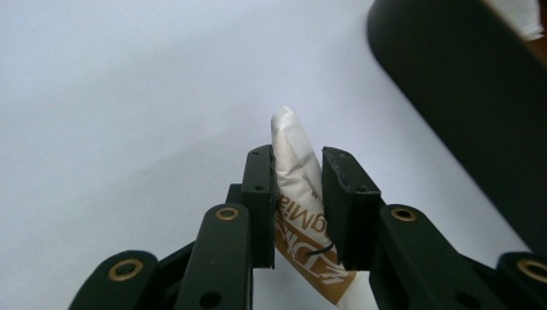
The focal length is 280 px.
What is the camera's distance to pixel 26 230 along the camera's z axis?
0.125m

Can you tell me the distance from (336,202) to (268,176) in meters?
0.021

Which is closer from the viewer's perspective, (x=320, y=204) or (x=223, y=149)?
(x=320, y=204)

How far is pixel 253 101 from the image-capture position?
151 mm

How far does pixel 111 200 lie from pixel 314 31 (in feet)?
0.470

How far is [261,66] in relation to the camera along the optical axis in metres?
0.158

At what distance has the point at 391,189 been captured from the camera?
144 mm

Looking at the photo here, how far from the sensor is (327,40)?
0.166 meters

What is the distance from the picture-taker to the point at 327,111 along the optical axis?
0.502 ft

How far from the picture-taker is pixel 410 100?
0.156 meters

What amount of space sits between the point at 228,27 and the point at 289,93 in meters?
0.054

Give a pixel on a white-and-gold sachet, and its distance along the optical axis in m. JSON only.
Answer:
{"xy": [303, 194], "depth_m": 0.091}

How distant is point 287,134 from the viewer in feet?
0.314

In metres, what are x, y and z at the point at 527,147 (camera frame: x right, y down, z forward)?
(0.104, -0.003, 0.114)

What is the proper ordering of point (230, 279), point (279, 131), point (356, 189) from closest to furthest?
point (230, 279) < point (356, 189) < point (279, 131)

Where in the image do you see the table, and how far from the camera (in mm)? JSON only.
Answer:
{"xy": [129, 97], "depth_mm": 146}

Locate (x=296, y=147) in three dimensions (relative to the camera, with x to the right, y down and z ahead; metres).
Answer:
(0.008, -0.003, 0.095)

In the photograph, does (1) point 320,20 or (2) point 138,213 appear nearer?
(2) point 138,213

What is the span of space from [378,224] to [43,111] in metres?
0.164
